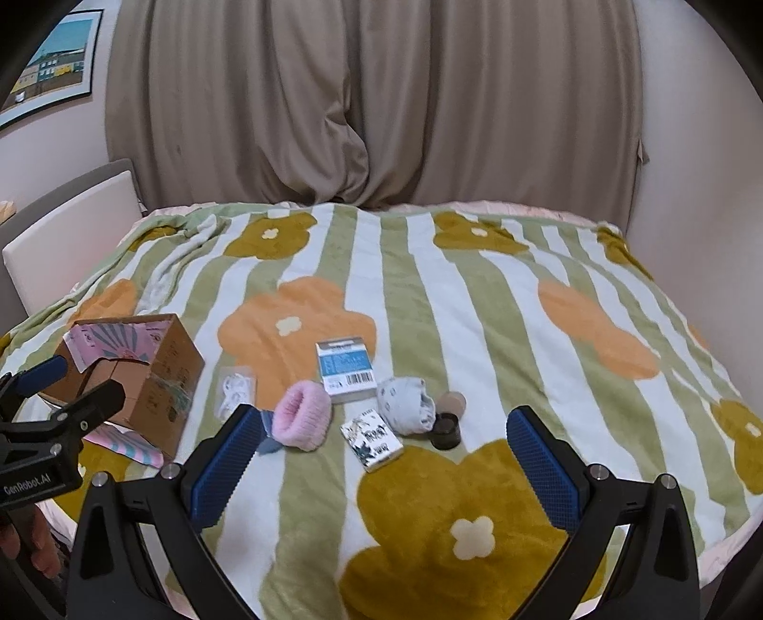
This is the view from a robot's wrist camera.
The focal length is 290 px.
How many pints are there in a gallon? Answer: 8 pints
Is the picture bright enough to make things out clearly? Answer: Yes, the scene is evenly lit and mostly clear, though the corners are dark.
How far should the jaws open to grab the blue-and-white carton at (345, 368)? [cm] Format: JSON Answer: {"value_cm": 6.8}
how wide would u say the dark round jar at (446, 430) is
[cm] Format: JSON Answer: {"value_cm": 3.3}
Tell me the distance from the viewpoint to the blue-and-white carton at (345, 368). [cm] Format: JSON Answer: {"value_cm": 36.9}
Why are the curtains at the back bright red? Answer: They aren't red; they're grey-brown.
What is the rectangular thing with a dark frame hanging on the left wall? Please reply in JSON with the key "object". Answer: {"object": "framed picture"}
